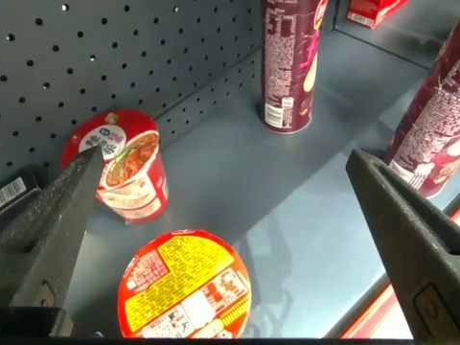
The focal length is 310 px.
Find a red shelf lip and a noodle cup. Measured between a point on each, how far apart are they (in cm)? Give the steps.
Red shelf lip: pixel (367, 322), depth ≈ 27.3 cm
Noodle cup: pixel (120, 130), depth ≈ 30.7 cm
Offset in the image plane ≈ 28.4 cm
Depth offset = 30.7 − 27.3 = 3.4 cm
Distance = √(offset in the image plane² + depth offset²) = √(28.4² + 3.4²) = 28.6 cm
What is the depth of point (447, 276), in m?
0.07
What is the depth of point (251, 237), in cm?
33.3
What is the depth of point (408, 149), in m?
0.26
